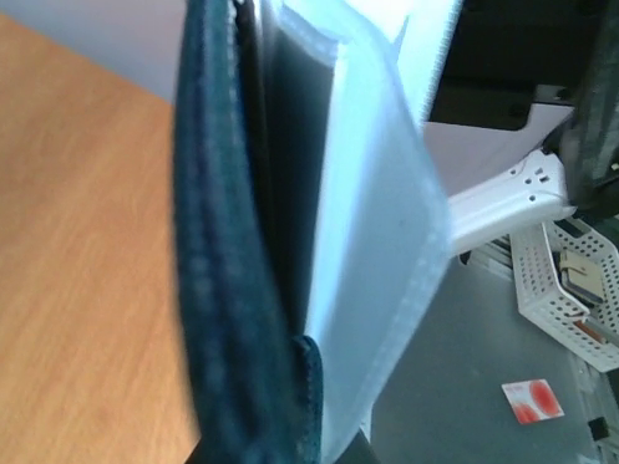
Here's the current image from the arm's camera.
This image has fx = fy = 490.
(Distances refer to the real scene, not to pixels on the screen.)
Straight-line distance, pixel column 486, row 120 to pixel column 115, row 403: 0.387 m.
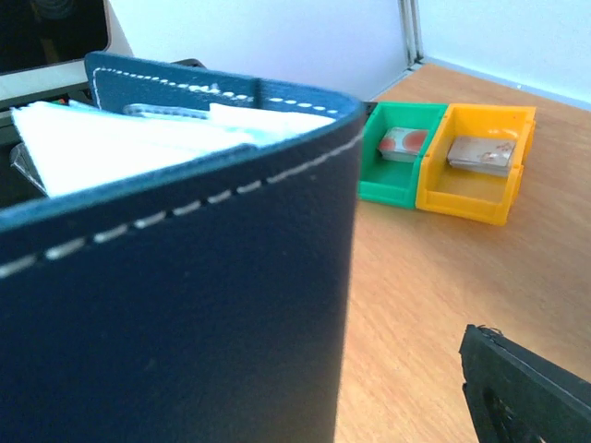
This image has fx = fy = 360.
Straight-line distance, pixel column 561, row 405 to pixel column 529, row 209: 0.522 m.
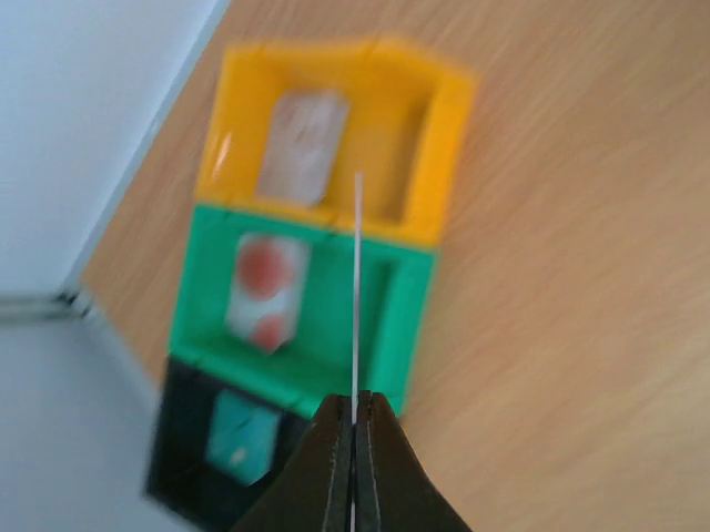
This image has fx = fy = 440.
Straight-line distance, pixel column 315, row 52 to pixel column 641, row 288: 0.258 m.
